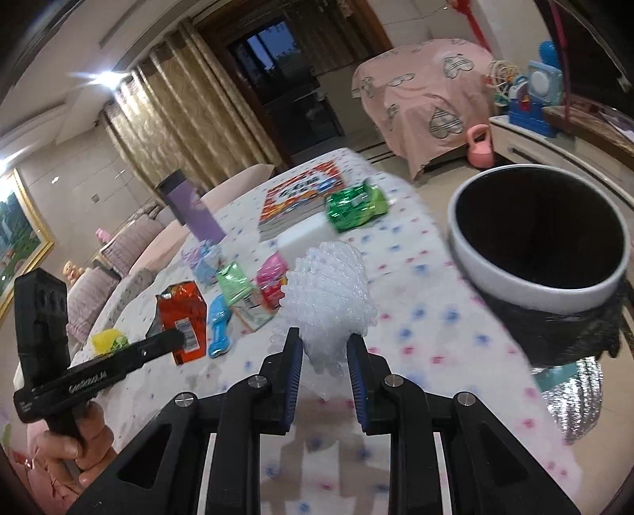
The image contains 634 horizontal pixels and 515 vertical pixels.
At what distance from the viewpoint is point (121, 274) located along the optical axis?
1707 millimetres

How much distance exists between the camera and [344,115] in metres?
2.93

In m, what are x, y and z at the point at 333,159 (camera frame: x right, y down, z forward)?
(0.028, -0.288, 0.583)

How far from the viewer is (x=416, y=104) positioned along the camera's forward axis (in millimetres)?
1029

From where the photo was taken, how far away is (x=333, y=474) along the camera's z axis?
0.12 meters

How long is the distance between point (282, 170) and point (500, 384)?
238.1 cm

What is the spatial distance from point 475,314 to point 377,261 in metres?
0.12

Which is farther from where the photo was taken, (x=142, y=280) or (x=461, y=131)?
(x=142, y=280)

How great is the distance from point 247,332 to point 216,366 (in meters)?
0.06

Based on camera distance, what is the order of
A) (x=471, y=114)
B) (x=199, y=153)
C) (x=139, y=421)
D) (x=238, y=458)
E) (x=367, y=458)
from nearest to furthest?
1. (x=238, y=458)
2. (x=367, y=458)
3. (x=139, y=421)
4. (x=471, y=114)
5. (x=199, y=153)

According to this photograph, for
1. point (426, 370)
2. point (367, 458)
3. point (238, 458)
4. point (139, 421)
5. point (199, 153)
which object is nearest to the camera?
point (238, 458)

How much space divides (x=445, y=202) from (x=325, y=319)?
3.842 feet

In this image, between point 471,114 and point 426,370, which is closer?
point 426,370

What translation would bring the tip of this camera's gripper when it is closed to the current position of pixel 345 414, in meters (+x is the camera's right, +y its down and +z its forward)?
(0.015, 0.063, 0.020)

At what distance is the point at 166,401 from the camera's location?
0.747 feet

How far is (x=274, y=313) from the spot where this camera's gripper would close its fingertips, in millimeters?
142

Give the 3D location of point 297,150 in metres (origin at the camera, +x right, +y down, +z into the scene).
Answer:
(-0.372, -1.836, 3.365)

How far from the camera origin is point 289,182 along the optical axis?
0.49 meters

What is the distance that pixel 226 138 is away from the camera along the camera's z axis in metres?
1.93

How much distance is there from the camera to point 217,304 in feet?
1.01

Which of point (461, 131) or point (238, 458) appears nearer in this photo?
point (238, 458)

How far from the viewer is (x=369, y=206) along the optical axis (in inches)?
11.50

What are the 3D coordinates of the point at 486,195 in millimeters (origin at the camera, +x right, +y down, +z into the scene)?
(194, -90, 231)

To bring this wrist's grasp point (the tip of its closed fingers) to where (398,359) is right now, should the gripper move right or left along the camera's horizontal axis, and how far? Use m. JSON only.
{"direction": "right", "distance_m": 0.054}

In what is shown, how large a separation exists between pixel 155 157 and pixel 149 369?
2675 mm

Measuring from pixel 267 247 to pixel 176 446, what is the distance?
355 mm

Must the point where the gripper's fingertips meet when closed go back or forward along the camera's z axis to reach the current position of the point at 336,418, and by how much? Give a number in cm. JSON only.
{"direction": "forward", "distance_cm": 2.0}
